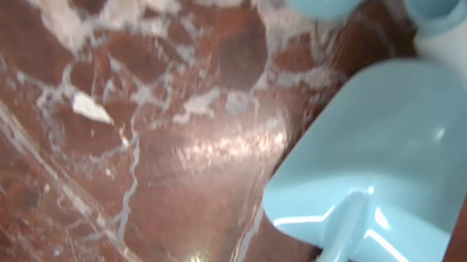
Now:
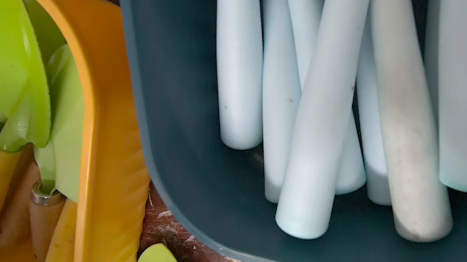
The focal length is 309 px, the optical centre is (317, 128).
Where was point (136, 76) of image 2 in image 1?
out of view
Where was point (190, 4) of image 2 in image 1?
out of view
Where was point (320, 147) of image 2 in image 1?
out of view
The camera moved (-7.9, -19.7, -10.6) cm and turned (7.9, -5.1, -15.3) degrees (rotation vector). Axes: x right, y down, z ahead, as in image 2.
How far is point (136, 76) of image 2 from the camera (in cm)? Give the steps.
In image 1: out of view, so can't triangulate
Depth by eye ~ 13.7 cm
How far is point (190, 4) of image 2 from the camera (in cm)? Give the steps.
In image 1: out of view, so can't triangulate
Depth by eye ~ 16.1 cm
